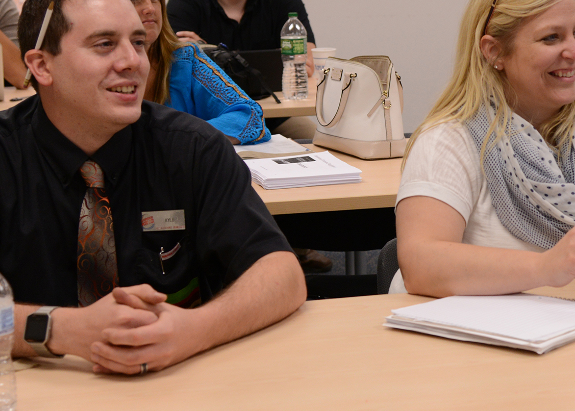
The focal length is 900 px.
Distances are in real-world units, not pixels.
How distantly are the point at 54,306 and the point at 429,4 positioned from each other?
4.47 metres

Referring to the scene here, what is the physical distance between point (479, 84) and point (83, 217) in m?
0.81

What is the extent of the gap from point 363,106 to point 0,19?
2.07 meters

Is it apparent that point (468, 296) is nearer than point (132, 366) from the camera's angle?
No

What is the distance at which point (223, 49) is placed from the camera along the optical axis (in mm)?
3360

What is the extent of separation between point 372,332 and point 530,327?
0.24m

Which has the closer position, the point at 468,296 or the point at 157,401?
the point at 157,401

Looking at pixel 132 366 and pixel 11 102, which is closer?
pixel 132 366

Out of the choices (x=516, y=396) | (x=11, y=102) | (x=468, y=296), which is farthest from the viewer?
(x=11, y=102)

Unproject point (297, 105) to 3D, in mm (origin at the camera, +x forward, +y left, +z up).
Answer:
(3347, -38, 374)

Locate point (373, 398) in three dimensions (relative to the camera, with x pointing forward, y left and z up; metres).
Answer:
(1.18, -0.11, -0.25)

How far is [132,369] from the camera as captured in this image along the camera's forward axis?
4.11 feet

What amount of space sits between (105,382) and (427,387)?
0.44 m

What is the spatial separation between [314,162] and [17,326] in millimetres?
1255

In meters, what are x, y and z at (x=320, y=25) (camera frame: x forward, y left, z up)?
(5.42, -0.20, 1.09)

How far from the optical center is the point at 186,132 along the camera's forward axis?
163 centimetres

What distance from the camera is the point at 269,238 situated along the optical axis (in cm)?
155

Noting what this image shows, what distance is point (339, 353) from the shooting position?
1.33 metres

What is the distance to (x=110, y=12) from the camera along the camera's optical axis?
1565mm

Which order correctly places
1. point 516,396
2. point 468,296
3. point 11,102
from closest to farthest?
1. point 516,396
2. point 468,296
3. point 11,102

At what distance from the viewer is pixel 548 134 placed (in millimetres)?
1825

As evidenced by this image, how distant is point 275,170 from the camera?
7.81ft

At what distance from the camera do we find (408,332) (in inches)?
55.6
